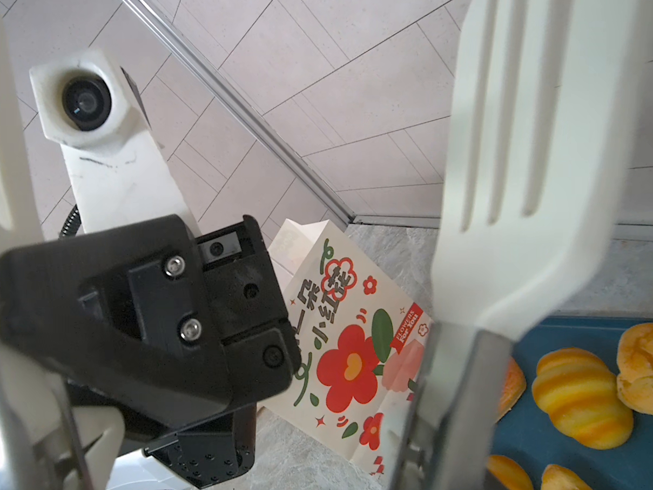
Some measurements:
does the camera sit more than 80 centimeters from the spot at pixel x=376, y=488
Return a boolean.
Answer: False
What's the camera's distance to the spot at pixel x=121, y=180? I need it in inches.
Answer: 5.7 inches
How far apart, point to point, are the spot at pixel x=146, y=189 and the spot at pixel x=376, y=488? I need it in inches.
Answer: 19.7 inches
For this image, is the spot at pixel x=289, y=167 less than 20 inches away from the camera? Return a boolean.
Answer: False
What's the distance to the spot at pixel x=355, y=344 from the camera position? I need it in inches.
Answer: 18.5 inches
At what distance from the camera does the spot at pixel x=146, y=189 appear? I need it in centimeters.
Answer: 14.7 centimeters
